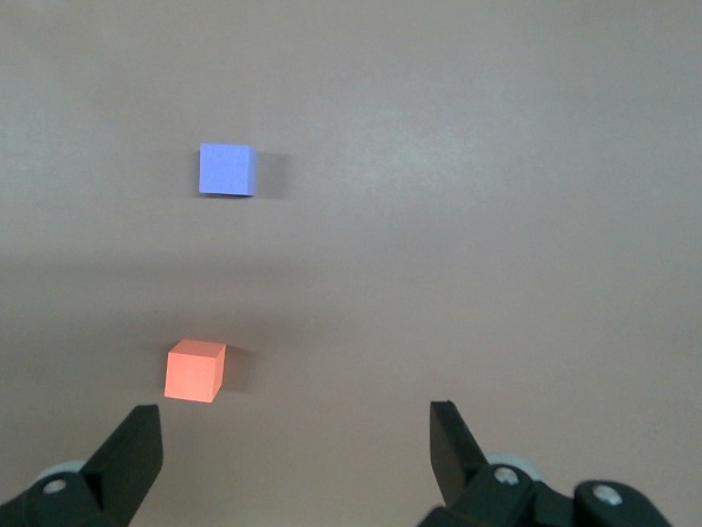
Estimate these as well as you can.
**Question:** How far to the left or right of where the gripper is pointing is the blue block? Use cm. Format: JSON Count left as positive.
**Answer:** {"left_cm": 10.5}

**Question:** Find the depth of the blue block. Use cm. Format: JSON
**Answer:** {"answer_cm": 55.2}

